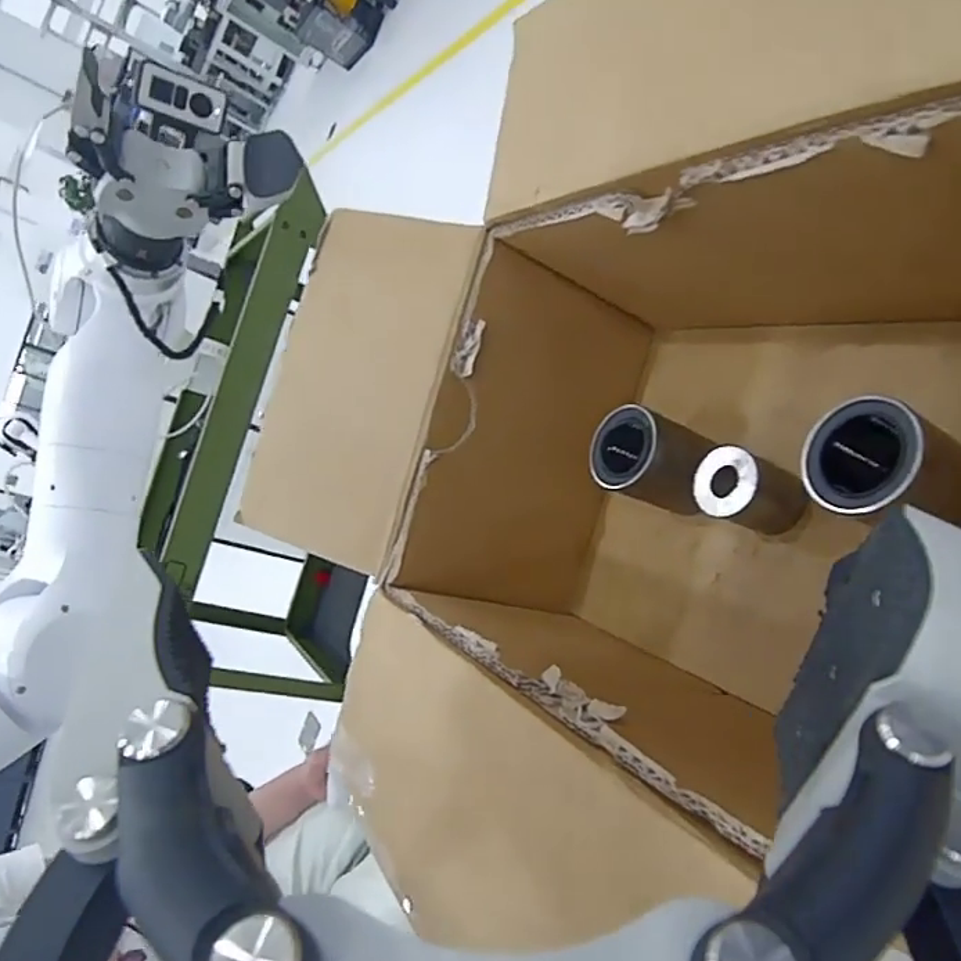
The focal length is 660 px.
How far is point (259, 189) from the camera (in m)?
0.454
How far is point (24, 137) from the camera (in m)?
4.860
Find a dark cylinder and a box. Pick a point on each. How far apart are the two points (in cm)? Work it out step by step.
Dark cylinder: pixel (659, 450), depth ~ 36.2 cm
Box: pixel (734, 243), depth ~ 31.0 cm
Gap in the image plane ~ 9.8 cm
Depth gap = 36.2 - 31.0 = 5.2 cm
Distance = sqrt(gap in the image plane**2 + depth gap**2) = sqrt(9.8**2 + 5.2**2) = 11.1 cm
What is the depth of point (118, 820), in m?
0.074
